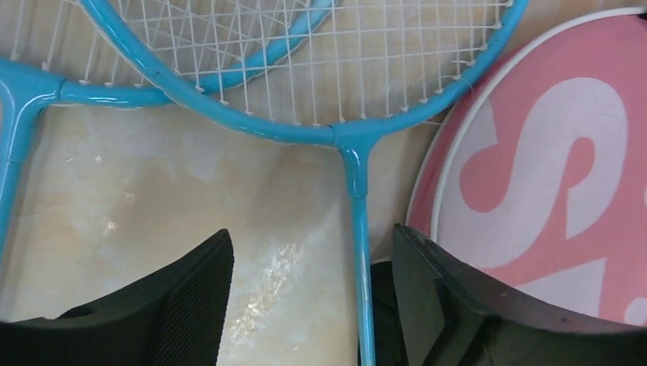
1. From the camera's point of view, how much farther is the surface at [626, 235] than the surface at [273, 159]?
Roughly 1.3 in
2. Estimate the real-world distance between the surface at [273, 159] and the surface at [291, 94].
Roughly 1.1 in
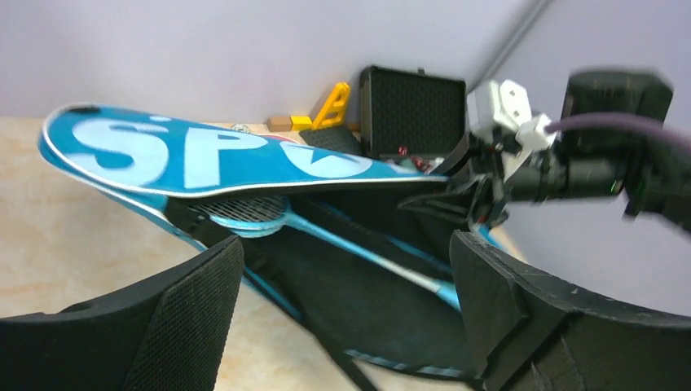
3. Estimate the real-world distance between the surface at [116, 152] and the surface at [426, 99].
Roughly 29.9 in
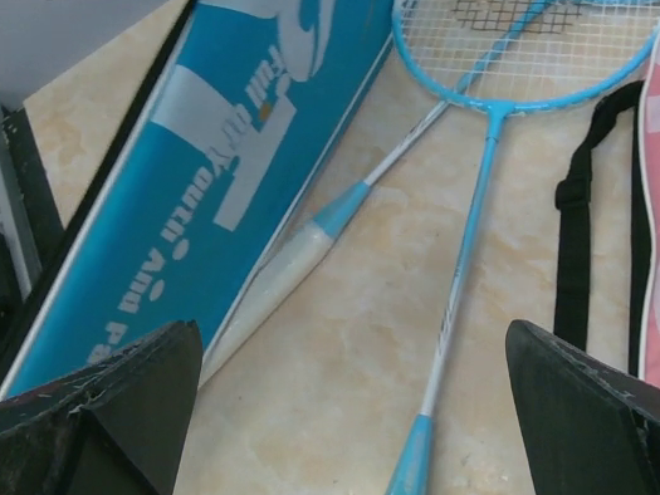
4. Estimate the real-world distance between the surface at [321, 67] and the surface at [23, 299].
Roughly 12.0 in
